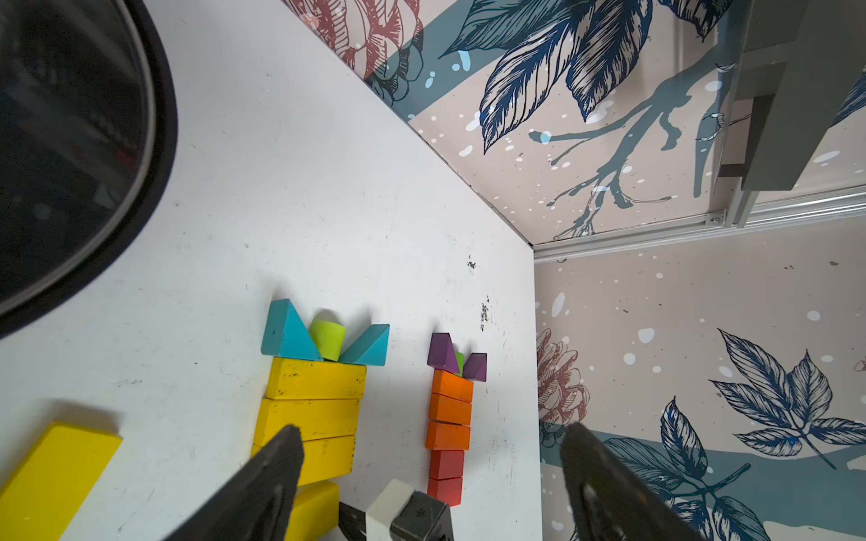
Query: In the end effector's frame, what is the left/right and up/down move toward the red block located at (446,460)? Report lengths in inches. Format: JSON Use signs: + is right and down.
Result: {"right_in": 0.8, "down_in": 12.1}
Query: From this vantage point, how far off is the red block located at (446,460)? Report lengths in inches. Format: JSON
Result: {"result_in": 15.7}
